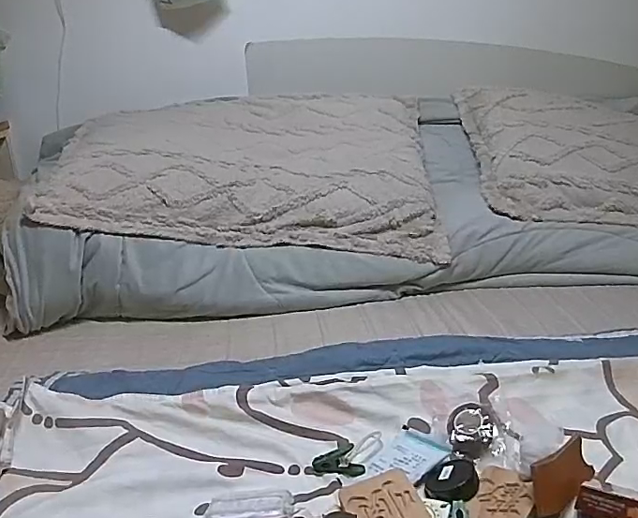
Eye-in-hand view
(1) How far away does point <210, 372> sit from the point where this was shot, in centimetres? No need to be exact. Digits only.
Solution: 67
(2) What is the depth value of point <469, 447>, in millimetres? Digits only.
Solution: 507
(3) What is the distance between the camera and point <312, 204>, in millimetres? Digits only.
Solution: 927
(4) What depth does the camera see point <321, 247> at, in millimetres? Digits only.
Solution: 906
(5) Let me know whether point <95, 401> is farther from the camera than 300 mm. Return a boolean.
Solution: true
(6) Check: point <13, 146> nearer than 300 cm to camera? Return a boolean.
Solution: true
